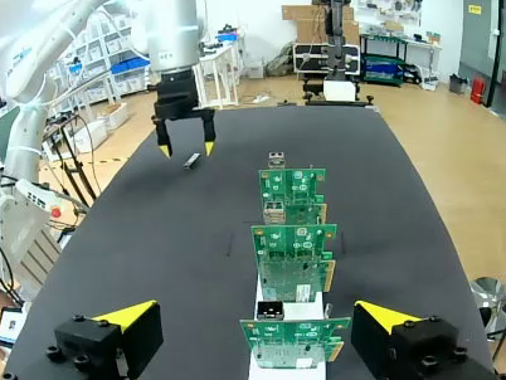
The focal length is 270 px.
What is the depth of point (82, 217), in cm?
162.6
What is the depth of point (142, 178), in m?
0.542
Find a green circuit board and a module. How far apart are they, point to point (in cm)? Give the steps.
Green circuit board: pixel (281, 344), depth: about 16.7 cm
Module: pixel (290, 199), depth: about 27.4 cm
Difference across the image: about 10.5 cm
Depth difference = 27.4 - 16.7 = 10.7 cm
Straight-line distance = sqrt(difference across the image^2 + depth difference^2) = sqrt(10.5^2 + 10.7^2) = 15.0 cm
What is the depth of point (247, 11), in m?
2.819
